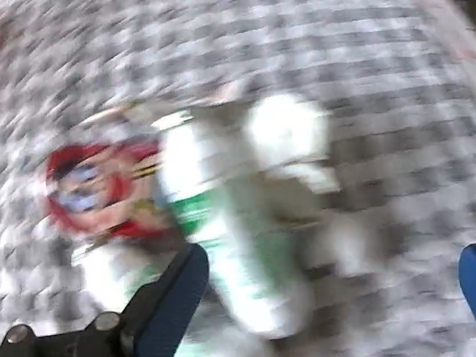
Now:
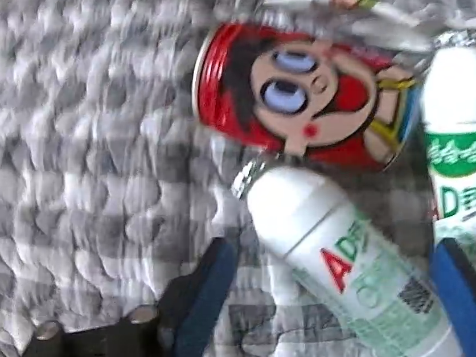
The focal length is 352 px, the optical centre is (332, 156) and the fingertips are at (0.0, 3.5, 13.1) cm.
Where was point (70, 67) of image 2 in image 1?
out of view
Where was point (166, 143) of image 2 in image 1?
[49, 242]
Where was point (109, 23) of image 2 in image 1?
[8, 159]
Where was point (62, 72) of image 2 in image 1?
out of view
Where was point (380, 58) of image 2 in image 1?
[148, 149]
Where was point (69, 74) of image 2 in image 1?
out of view
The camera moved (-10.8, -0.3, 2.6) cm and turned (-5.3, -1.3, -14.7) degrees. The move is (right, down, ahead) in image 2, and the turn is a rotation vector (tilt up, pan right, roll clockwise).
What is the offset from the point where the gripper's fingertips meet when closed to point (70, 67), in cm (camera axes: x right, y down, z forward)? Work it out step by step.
In image 1: out of view, so can't triangulate
Estimated depth: about 14.3 cm
Right of the camera: about -13.8 cm
Down from the camera: about -4.7 cm
Offset = (right, down, depth) - fingertips = (-13.8, -4.7, 14.3) - (0.0, 3.5, 13.1) = (-13.8, -8.2, 1.2) cm
Between the fingers? no
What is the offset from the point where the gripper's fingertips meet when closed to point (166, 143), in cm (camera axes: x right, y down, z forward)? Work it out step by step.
In image 1: (49, 242)
Lens distortion: too large to triangulate
Estimated depth: about 14.4 cm
Right of the camera: about -7.4 cm
Down from the camera: about -0.5 cm
Offset = (right, down, depth) - fingertips = (-7.4, -0.5, 14.4) - (0.0, 3.5, 13.1) = (-7.4, -4.0, 1.3) cm
Between the fingers? no
